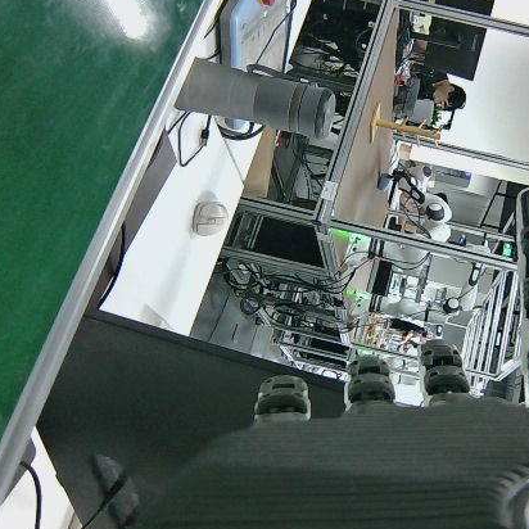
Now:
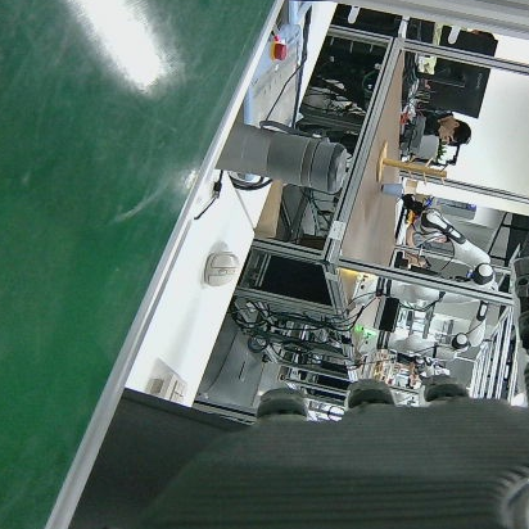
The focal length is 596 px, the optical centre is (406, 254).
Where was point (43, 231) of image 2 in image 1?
[3, 90]
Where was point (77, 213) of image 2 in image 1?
[40, 80]
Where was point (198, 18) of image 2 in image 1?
out of view
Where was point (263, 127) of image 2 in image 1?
[251, 71]
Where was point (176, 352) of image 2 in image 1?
[165, 300]
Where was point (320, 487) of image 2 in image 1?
on the gripper
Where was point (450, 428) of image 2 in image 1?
on the gripper
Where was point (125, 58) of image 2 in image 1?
out of view
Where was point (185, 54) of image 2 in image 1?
out of view
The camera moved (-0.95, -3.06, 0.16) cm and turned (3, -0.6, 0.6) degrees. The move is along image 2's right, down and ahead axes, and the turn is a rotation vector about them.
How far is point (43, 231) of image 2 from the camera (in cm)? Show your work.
In image 1: (3, 90)
Lens distortion: small
Without the rotation = (3, 90) rotated by (-3, 0.6, -0.6) degrees = (16, 128)
Parallax in y = 128 - 231 = -103 px
Pixels from centre = 128 - 254 = -126 px
Depth = (focal length · move down - pixels from centre · move ahead) / parallax = (596 · (-3.06) - (-126) · 0.16) / (-103) = (-1823.76 - (-20.16)) / (-103) = -1803.6 / (-103) = 17.5 cm
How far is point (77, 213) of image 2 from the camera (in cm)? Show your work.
In image 1: (40, 80)
Lens distortion: small
Without the rotation = (40, 80) rotated by (-3, 0.6, -0.6) degrees = (52, 118)
Parallax in y = 118 - 213 = -95 px
Pixels from centre = 118 - 254 = -136 px
Depth = (focal length · move down - pixels from centre · move ahead) / parallax = (596 · (-3.06) - (-136) · 0.16) / (-95) = (-1823.76 - (-21.76)) / (-95) = -1802 / (-95) = 19.0 cm
